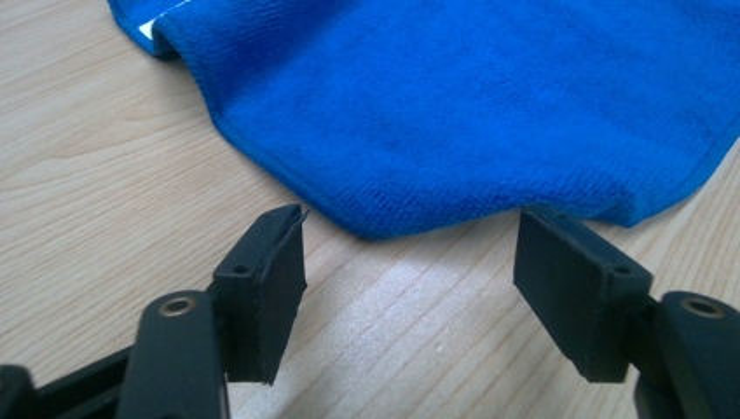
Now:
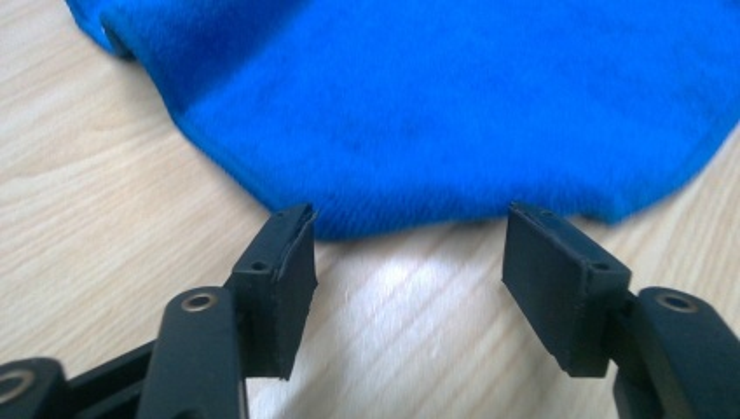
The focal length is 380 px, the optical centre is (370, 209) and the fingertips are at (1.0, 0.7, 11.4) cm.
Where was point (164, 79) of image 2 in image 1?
[207, 81]
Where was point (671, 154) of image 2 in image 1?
[677, 166]
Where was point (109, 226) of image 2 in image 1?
[136, 209]
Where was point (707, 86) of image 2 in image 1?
[705, 109]
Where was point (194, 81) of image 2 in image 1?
[235, 85]
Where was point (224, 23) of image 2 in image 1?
[263, 32]
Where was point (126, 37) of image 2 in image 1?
[176, 42]
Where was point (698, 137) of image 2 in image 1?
[700, 154]
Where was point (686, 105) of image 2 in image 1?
[687, 125]
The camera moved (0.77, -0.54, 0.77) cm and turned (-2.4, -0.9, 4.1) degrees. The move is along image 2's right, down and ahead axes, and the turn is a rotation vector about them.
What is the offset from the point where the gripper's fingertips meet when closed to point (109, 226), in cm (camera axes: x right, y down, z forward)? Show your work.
Match in image 1: (136, 209)
Lens distortion: small
Corrected for the turn = (136, 209) rotated by (2.4, 0.9, -4.1) degrees = (144, 210)
Parallax in x = 144 - 109 = 35 px
Pixels from centre = 144 - 370 = -226 px
Depth = (focal length × move right - pixels from centre × move ahead) / parallax = (380 × 0.77 - (-226) × 0.77) / 35 = (292.6 - (-174.02)) / 35 = 466.62 / 35 = 13.3 cm
Right of the camera ≈ -9.3 cm
Down from the camera ≈ 0.6 cm
Offset = (right, down, depth) - fingertips = (-9.3, 0.6, 13.3) - (1.0, 0.7, 11.4) = (-10.3, -0.1, 1.9) cm
Between the fingers? no
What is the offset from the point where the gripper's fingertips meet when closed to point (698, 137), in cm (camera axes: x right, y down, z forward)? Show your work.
Match in image 1: (700, 154)
Lens distortion: small, but the parallax is too slight for a reliable depth
Depth by eye ≈ 13.0 cm
Right of the camera ≈ 11.4 cm
Down from the camera ≈ -2.5 cm
Offset = (right, down, depth) - fingertips = (11.4, -2.5, 13.0) - (1.0, 0.7, 11.4) = (10.4, -3.2, 1.6) cm
Between the fingers? no
